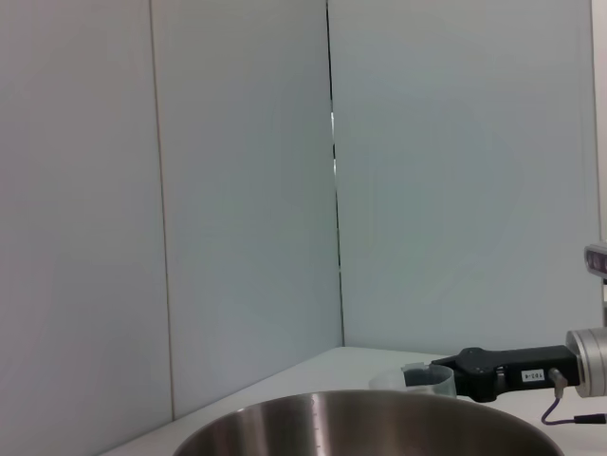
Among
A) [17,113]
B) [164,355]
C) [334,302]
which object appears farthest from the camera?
[334,302]

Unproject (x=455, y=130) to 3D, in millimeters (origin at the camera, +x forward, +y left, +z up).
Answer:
(878, -240, 151)

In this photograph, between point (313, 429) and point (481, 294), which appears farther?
point (481, 294)

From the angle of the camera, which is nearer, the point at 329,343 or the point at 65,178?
the point at 65,178

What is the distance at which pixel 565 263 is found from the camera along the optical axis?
0.803 metres

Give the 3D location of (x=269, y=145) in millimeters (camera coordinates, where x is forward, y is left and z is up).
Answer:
(841, 40, 123)

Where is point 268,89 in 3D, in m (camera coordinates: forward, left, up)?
(0.843, 0.041, 0.205)

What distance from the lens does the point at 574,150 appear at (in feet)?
2.596

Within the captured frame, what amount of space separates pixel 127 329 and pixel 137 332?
0.046ft

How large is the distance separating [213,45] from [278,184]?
21.7 cm

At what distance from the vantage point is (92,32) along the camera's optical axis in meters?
0.585

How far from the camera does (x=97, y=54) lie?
589mm

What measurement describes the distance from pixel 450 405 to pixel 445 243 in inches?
20.20

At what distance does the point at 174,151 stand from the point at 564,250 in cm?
54.0

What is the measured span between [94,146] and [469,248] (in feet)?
1.835

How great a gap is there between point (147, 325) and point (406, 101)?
54.0 cm

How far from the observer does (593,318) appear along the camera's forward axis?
31.03 inches

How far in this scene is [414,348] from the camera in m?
0.929

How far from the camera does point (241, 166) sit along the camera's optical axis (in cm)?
78.1

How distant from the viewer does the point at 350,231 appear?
0.988m

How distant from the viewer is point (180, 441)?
23.54 inches

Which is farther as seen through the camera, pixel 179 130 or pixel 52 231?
pixel 179 130

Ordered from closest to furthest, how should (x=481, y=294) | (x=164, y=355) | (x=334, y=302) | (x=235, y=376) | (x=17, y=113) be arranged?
(x=17, y=113), (x=164, y=355), (x=235, y=376), (x=481, y=294), (x=334, y=302)
